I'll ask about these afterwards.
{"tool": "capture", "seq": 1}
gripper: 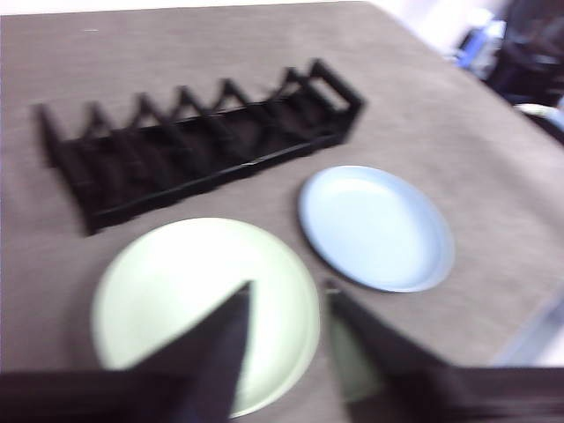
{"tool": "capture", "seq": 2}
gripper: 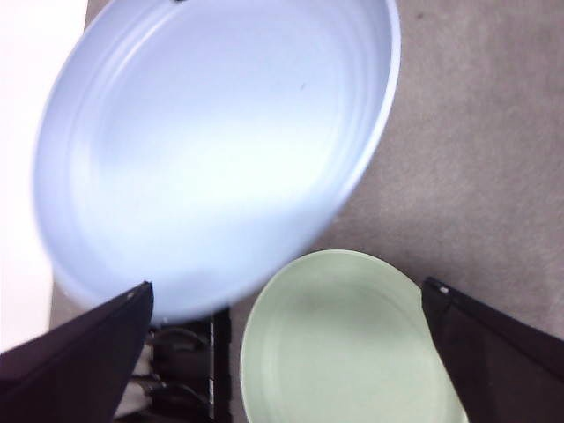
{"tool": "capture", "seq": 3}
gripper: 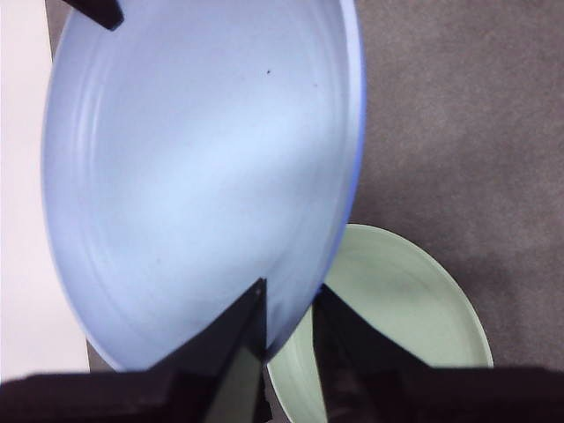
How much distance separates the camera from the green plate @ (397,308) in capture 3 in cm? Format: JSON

{"value_cm": 31.1}

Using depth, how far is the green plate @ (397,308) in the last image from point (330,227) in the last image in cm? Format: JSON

{"value_cm": 23.5}

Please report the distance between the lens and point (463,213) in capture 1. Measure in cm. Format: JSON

{"value_cm": 60.1}

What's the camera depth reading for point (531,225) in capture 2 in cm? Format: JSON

{"value_cm": 27.2}

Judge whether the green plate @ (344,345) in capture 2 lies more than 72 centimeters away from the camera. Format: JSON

{"value": false}

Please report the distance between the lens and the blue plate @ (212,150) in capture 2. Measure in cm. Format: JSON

{"value_cm": 22.4}

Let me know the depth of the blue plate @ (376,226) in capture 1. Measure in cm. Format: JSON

{"value_cm": 53.2}

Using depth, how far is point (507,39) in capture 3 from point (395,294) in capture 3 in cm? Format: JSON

{"value_cm": 19.2}

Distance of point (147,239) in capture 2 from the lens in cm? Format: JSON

{"value_cm": 22.3}

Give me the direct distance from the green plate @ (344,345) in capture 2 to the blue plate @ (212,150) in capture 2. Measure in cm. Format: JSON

{"value_cm": 20.7}

